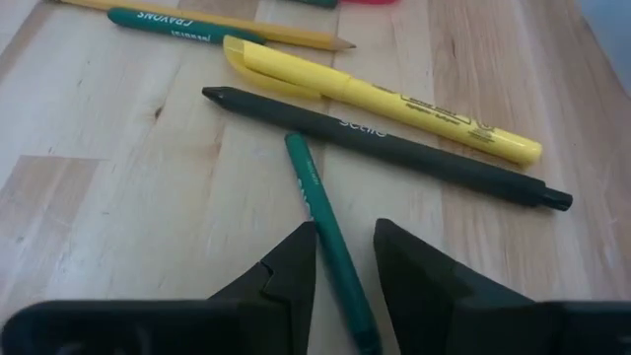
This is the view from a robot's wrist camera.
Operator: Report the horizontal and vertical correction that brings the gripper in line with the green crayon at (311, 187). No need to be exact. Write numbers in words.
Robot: Left by twelve millimetres, up by twelve millimetres.
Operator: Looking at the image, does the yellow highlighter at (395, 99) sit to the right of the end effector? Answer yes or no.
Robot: Yes.
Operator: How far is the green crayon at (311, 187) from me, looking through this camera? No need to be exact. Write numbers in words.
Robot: One hundred sixteen millimetres.
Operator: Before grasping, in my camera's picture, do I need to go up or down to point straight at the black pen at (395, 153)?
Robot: Up.
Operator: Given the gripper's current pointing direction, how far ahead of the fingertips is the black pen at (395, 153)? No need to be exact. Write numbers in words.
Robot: Nineteen millimetres.
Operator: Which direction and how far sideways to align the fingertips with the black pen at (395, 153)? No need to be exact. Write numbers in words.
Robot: Right by nineteen millimetres.
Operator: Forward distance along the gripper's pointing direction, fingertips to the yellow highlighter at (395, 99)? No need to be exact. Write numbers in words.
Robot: Thirty-three millimetres.
